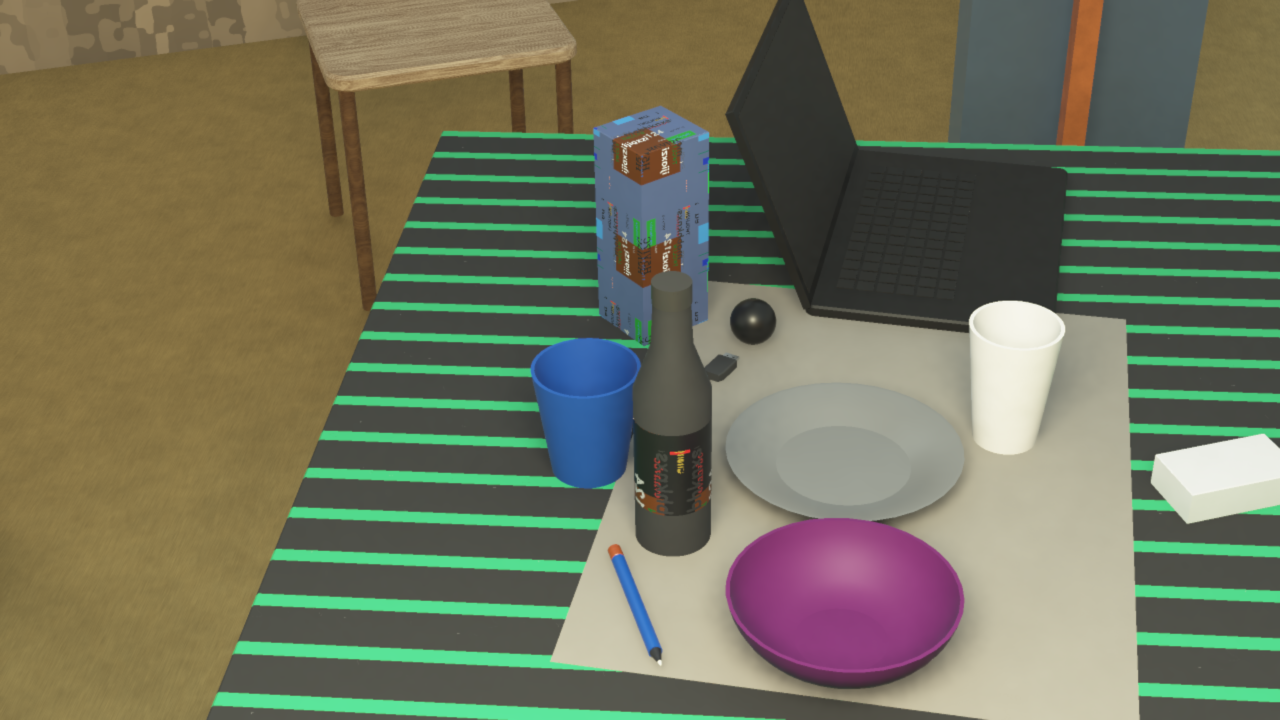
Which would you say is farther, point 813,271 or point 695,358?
point 813,271

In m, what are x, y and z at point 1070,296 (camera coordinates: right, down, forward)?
(0.412, -0.061, 1.726)

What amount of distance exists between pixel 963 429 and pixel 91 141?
2.80 metres

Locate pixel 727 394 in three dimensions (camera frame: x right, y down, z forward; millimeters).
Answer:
(77, 31, 1593)

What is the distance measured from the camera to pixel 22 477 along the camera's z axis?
2.86m

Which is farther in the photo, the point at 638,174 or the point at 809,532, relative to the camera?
the point at 638,174

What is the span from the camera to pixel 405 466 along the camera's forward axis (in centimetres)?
151.0

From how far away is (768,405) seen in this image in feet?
5.07

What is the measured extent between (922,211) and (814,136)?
0.451 ft

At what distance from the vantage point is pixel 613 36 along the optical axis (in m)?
4.32

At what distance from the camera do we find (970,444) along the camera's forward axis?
1524 millimetres

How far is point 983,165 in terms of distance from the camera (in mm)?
1934

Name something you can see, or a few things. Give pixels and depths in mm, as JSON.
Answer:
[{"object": "laptop", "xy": [885, 204], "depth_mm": 1860}, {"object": "ball", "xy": [753, 321], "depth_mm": 1634}]

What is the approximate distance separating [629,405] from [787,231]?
314mm

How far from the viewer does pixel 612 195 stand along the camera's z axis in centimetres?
161.5

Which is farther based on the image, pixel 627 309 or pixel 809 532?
pixel 627 309

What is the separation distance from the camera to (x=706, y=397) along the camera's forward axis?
52.80 inches

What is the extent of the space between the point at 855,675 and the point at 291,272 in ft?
7.69
